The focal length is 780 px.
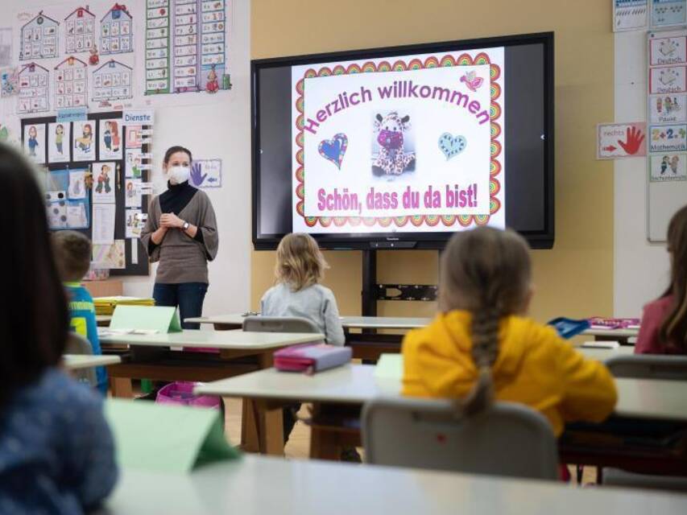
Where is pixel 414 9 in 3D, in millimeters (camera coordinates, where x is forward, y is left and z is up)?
(4865, -442, 1549)

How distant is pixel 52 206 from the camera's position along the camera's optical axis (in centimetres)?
576

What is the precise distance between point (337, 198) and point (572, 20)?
171 centimetres

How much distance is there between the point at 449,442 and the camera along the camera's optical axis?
48.8 inches

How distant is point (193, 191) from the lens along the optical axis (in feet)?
15.2

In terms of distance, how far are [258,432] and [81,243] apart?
1129 millimetres

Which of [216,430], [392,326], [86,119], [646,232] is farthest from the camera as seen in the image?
[86,119]

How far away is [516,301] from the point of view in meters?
1.35

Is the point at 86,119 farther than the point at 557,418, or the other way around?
the point at 86,119

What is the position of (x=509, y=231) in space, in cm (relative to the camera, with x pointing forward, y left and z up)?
(144, -31, 5)

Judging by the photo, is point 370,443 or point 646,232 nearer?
point 370,443

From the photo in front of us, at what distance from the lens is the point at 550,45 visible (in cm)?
430

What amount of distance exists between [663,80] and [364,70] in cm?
170

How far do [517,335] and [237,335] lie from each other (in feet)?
5.49

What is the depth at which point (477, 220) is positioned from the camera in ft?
14.7

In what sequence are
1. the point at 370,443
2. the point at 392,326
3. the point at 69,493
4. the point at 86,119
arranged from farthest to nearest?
the point at 86,119, the point at 392,326, the point at 370,443, the point at 69,493

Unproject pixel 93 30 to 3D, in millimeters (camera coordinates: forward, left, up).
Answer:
(5721, 1845, 1670)

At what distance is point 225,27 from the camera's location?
5.32m

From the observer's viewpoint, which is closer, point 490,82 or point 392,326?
point 392,326

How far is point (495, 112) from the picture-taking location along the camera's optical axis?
14.5 ft

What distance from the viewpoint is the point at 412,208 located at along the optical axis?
464 centimetres

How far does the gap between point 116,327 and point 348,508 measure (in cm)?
229

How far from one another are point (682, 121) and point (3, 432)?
4.37 m
